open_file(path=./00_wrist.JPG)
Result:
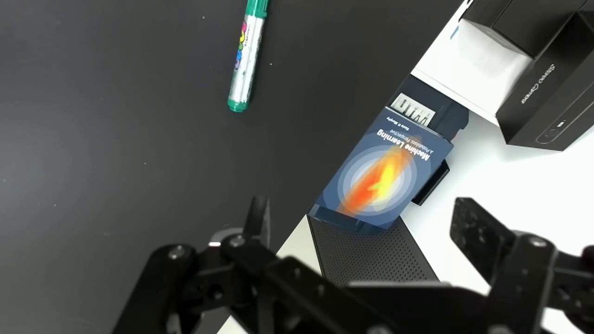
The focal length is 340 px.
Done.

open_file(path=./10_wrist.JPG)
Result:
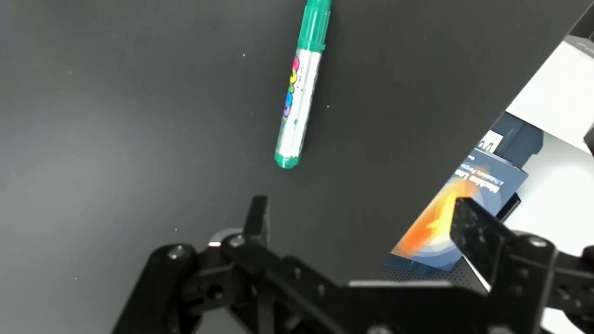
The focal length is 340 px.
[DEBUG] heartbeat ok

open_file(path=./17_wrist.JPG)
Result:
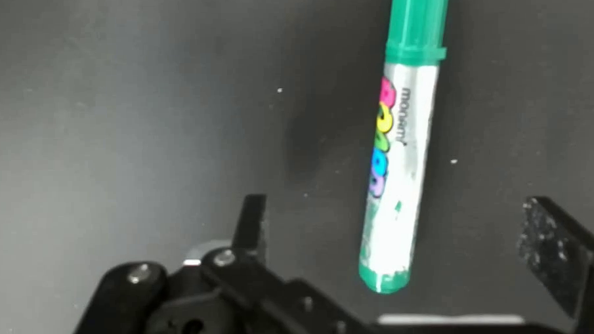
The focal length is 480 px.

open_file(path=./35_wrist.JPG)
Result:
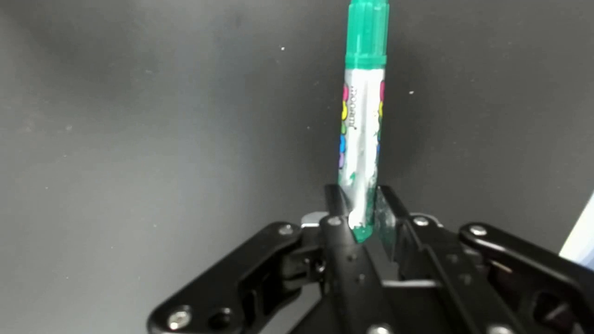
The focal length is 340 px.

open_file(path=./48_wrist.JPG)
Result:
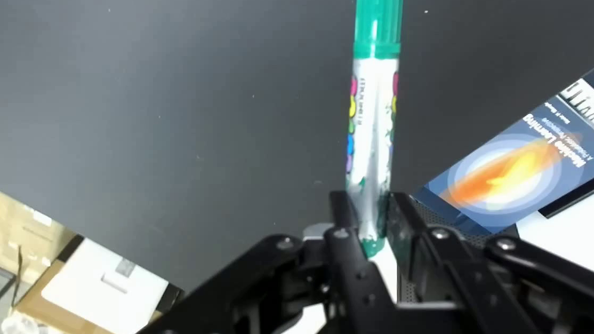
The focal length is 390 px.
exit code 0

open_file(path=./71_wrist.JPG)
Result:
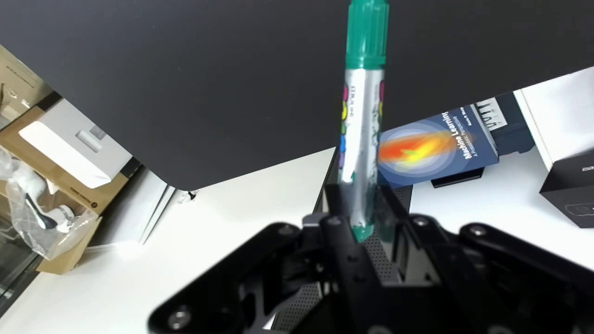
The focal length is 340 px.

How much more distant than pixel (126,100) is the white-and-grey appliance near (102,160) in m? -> About 0.837 m
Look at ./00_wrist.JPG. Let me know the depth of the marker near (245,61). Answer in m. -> About 0.298 m
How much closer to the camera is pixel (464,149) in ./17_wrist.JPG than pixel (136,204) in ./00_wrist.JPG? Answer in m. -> 0.208 m
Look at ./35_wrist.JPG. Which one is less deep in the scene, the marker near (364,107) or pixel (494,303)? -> Pixel (494,303)
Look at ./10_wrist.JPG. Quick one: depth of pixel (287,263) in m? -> About 0.096 m
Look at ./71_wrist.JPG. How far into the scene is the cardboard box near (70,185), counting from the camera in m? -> About 1.643 m
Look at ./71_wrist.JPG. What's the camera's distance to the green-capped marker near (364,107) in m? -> About 0.156 m
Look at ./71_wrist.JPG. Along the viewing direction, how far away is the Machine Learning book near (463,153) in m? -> About 0.705 m
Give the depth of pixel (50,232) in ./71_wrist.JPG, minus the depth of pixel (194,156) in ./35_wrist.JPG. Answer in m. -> 1.903 m
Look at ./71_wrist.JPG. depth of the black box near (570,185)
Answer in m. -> About 0.550 m
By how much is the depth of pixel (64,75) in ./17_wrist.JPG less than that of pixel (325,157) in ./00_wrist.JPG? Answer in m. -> 0.225 m
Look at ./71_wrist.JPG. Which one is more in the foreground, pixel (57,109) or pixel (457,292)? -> Pixel (457,292)
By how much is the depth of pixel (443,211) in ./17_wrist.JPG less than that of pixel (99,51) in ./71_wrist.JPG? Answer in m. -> 0.307 m
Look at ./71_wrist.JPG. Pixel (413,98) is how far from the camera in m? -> About 0.381 m
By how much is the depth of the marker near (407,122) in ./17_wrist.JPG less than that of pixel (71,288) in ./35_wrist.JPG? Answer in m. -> 0.058 m
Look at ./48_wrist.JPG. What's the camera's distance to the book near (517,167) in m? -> About 0.629 m
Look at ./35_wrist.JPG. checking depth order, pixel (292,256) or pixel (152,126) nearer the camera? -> Pixel (292,256)
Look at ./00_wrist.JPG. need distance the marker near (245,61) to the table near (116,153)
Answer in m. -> About 0.167 m
